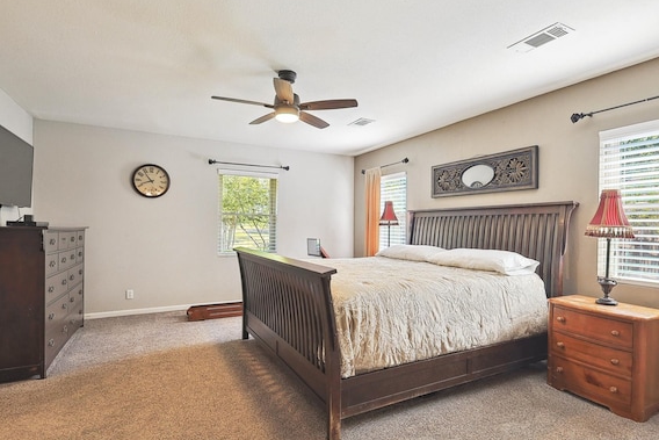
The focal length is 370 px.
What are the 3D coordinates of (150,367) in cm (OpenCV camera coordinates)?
(-153, 126, 325)

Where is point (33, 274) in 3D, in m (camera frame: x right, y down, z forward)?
(-2.33, 0.43, 3.01)

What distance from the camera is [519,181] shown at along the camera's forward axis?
3691mm

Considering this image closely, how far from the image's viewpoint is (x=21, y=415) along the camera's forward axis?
8.11 ft

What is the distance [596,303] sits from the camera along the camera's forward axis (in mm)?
2633

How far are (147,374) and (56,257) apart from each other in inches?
52.3

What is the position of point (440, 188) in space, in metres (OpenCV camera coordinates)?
(1.43, -0.41, 4.69)

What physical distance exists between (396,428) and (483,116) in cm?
339

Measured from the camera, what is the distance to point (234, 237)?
5.81m

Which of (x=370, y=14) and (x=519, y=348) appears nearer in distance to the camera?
(x=370, y=14)

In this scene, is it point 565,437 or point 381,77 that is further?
point 381,77

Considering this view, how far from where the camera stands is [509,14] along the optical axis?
2177mm

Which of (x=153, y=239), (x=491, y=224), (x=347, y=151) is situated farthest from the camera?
(x=347, y=151)

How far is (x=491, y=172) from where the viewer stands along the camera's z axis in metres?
3.99

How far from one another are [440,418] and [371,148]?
444 centimetres

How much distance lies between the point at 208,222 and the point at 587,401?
4.86 metres

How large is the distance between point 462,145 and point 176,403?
3886 millimetres

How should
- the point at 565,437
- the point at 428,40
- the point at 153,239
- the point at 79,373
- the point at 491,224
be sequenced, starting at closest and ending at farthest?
the point at 565,437
the point at 428,40
the point at 79,373
the point at 491,224
the point at 153,239

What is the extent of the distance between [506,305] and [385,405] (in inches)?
48.6

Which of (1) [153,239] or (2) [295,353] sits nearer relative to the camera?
(2) [295,353]

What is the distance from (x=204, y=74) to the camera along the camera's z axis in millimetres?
3180

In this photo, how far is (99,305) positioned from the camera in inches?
194

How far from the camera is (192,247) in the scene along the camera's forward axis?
5.45m
